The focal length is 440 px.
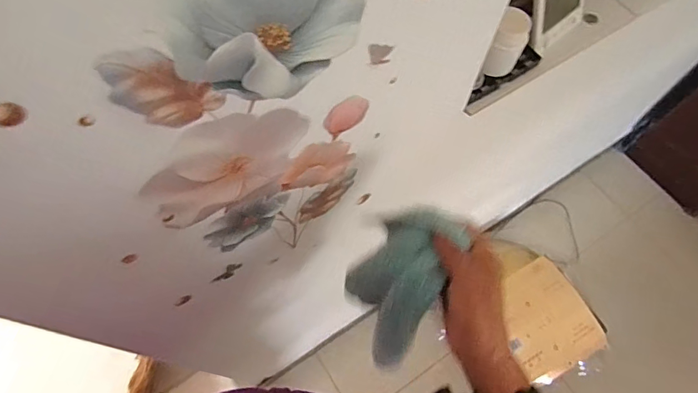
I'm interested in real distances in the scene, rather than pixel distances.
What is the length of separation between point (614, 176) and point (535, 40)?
1.416 m

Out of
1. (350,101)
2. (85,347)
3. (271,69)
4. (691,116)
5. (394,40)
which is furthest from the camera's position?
(691,116)

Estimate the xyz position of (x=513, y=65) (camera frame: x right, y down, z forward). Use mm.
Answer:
(192, -152, 510)

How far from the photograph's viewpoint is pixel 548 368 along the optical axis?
120.5 centimetres

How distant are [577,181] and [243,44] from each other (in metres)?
1.796

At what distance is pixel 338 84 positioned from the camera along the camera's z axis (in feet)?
1.112

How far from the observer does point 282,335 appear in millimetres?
913

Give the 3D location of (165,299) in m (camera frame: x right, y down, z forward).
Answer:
(-0.190, 0.106, 0.452)

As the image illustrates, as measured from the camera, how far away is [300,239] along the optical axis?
541 mm

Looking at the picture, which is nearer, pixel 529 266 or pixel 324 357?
pixel 529 266

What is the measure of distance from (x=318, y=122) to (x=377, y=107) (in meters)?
0.066

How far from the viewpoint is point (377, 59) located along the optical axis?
1.111 feet

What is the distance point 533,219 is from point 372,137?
129.4cm

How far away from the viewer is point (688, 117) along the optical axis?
1.443 m

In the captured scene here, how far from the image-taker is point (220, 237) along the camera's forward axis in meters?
0.413

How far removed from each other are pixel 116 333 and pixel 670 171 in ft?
5.903

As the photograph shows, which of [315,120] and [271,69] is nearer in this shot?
[271,69]

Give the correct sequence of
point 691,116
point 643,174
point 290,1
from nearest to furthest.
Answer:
point 290,1 < point 691,116 < point 643,174

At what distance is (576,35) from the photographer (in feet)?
1.840

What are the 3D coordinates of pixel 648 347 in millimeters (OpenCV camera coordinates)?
(1273, 641, 1856)

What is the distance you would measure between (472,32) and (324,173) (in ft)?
0.621

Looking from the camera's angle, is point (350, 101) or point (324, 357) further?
point (324, 357)

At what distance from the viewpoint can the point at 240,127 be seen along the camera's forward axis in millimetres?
307
